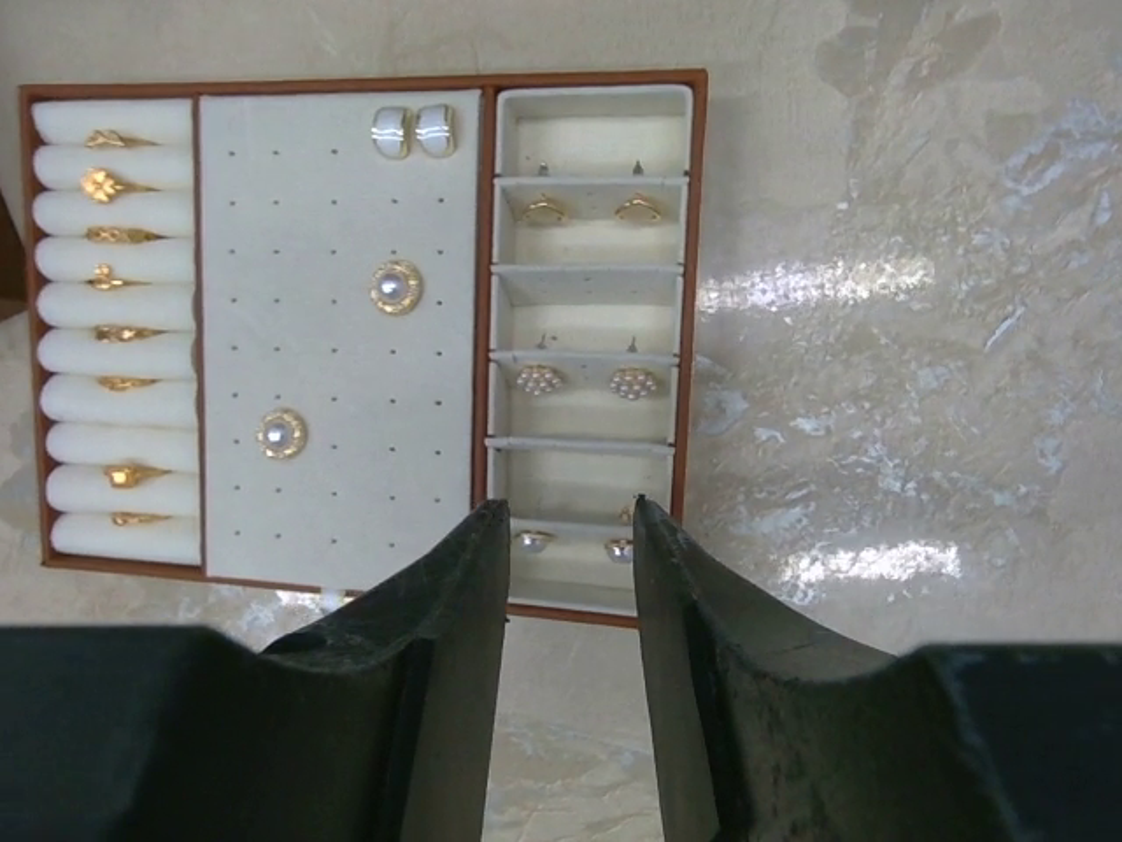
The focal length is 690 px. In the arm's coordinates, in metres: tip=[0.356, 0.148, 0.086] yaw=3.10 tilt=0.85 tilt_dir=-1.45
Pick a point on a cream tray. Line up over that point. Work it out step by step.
Cream tray: pixel (686, 264)
Spot straight below the gripper: (610, 479)
Offset right in the image ≈ 0.023 m
Offset up in the image ≈ 0.062 m
Image right, in the arm's axes = (cos(yaw), sin(yaw)) = (cos(3.10), sin(3.10)) = (-0.999, 0.042)
Image up, in the arm's axes = (-sin(yaw), cos(yaw)) = (-0.042, -0.999)
Move = offset right × image right + offset up × image up = 0.023 × (-0.999, 0.042) + 0.062 × (-0.042, -0.999) = (-0.026, -0.061) m
Target = tip + move = (0.356, 0.148) + (-0.026, -0.061) = (0.330, 0.087) m
Distance to move = √((-0.026)² + (-0.061)²) = 0.066 m
Already lined up (within 0.02 m)? 0.066 ≥ 0.02, so no
